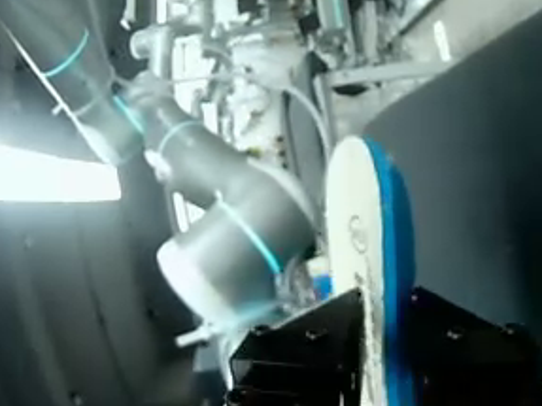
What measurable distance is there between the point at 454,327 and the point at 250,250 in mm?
311

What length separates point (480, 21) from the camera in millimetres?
1281

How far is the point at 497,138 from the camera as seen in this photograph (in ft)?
0.900

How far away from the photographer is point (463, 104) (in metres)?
0.319

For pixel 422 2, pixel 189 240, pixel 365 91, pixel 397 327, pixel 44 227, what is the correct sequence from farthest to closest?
pixel 44 227 > pixel 422 2 > pixel 365 91 > pixel 189 240 > pixel 397 327

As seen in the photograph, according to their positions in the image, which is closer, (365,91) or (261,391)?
(261,391)

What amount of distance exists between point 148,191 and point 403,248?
16.279 ft

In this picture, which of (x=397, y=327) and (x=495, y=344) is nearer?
(x=495, y=344)

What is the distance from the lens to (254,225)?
0.395 meters

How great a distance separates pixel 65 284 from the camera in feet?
10.210

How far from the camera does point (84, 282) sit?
3.436 m

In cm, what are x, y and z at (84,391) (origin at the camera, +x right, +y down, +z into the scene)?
(-171.1, 161.4, 289.9)

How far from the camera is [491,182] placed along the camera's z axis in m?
0.298

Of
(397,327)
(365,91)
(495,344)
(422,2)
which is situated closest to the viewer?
(495,344)

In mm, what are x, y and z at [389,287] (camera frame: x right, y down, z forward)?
(31, 23, 102)

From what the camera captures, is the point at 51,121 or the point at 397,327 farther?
the point at 51,121

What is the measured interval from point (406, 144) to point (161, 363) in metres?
5.039

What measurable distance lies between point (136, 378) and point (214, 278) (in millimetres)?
4356

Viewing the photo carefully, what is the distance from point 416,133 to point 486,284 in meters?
0.203

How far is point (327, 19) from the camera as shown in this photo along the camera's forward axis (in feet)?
9.584

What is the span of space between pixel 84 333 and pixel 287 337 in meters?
3.774

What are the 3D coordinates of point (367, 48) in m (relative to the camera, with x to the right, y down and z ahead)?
(0.686, -1.153, 2.750)

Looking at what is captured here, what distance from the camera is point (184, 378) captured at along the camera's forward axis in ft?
15.640
